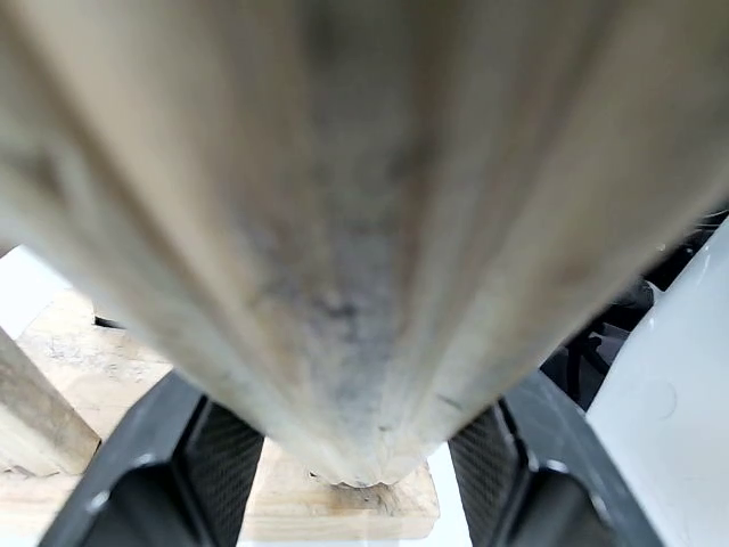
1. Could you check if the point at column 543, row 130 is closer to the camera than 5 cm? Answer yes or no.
Yes.
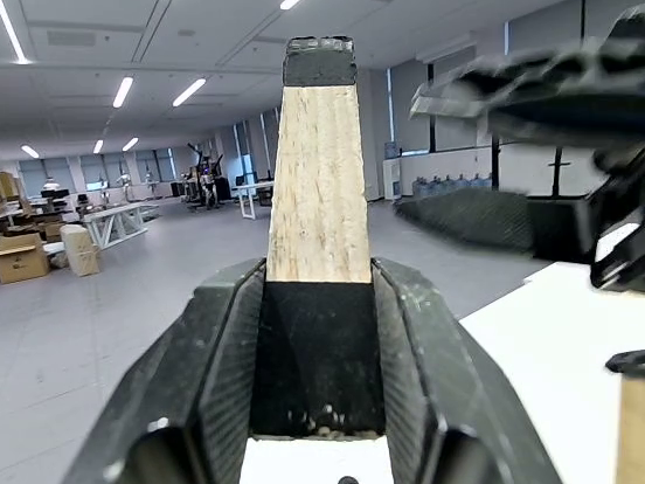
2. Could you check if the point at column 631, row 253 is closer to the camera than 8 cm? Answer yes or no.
No.
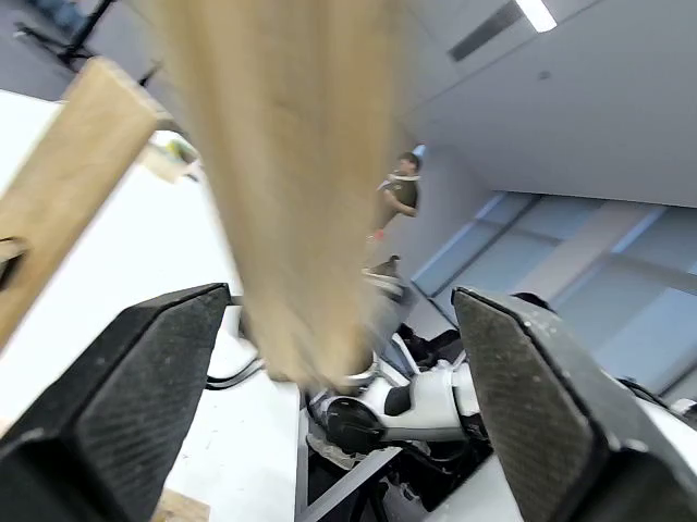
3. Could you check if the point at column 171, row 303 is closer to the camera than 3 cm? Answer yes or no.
No.
